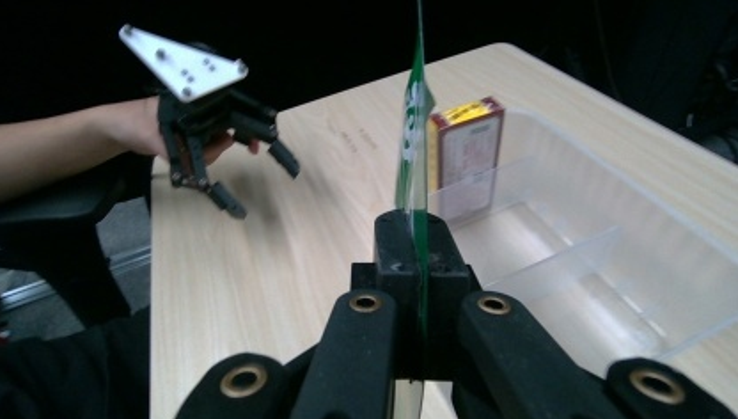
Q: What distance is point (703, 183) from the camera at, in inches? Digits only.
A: 15.2
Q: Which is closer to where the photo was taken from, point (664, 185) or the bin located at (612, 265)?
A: bin located at (612, 265)
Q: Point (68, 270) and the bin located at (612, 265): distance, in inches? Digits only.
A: 24.1
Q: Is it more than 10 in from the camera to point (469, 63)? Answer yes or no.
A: Yes.
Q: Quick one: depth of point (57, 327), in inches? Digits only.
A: 47.4
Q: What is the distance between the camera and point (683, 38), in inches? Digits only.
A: 43.3
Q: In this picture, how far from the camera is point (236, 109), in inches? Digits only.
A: 15.1
